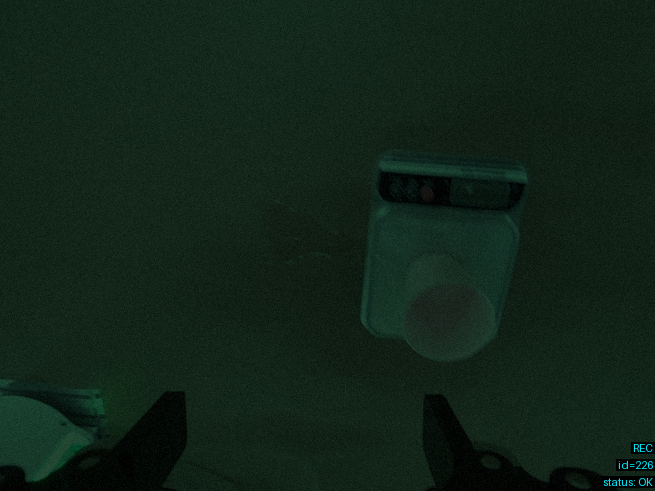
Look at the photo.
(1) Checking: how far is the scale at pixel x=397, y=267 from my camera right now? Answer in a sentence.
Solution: The scale at pixel x=397, y=267 is at a depth of 409mm.
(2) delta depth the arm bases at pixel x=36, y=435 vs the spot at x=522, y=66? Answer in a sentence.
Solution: The range offset of the arm bases at pixel x=36, y=435 beyond the spot at x=522, y=66 is 178mm.
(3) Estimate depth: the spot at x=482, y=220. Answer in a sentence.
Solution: The z-distance from the camera to the spot at x=482, y=220 is 382mm.
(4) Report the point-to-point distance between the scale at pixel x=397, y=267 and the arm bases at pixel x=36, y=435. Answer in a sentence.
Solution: Taking depth into account, the scale at pixel x=397, y=267 and the arm bases at pixel x=36, y=435 are 531mm apart.
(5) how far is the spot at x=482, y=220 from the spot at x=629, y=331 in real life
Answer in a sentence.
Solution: Taking depth into account, the spot at x=629, y=331 and the spot at x=482, y=220 are 243mm apart.
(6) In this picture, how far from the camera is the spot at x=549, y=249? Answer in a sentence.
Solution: The spot at x=549, y=249 is at a depth of 423mm.
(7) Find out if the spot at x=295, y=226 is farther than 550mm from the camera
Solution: Nope.
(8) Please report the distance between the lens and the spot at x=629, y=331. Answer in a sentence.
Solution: The estimated depth of the spot at x=629, y=331 from the camera is 452mm.
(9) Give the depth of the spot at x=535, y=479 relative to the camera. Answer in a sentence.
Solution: The distance between the camera and the spot at x=535, y=479 comes out to 105mm.
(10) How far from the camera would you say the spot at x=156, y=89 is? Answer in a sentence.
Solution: The spot at x=156, y=89 sits 395mm from the camera.
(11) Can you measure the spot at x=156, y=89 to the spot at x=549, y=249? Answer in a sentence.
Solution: Taking depth into account, the spot at x=156, y=89 and the spot at x=549, y=249 are 433mm apart.
